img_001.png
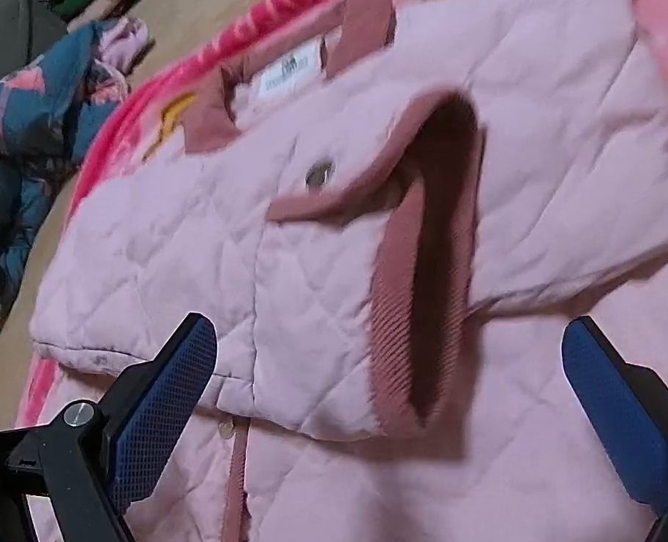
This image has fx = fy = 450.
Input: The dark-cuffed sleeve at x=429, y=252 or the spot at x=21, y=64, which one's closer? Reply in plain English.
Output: That's the dark-cuffed sleeve at x=429, y=252.
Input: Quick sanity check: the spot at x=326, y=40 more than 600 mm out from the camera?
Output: No
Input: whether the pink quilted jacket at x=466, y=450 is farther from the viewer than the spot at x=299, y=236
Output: No
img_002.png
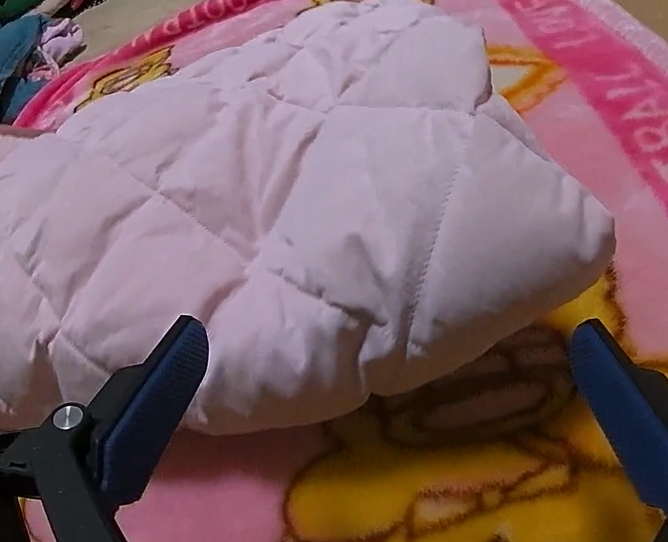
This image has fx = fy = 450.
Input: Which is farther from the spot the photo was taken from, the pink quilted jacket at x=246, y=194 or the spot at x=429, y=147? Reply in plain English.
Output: The farther one is the pink quilted jacket at x=246, y=194.
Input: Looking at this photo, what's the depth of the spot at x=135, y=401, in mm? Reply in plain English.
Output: Close to 85 mm.
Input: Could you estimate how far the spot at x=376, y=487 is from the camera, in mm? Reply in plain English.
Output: The spot at x=376, y=487 sits about 174 mm away.
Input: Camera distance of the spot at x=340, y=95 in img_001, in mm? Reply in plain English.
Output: Its depth is about 250 mm.
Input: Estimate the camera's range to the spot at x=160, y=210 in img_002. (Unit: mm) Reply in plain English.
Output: I'd estimate 185 mm.
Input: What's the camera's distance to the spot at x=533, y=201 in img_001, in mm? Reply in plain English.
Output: Maybe 167 mm.
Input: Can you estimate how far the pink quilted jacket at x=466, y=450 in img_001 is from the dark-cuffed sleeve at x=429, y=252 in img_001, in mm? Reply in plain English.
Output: My estimate is 81 mm.
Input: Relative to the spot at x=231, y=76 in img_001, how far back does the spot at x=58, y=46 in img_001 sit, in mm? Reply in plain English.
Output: Just about 338 mm.
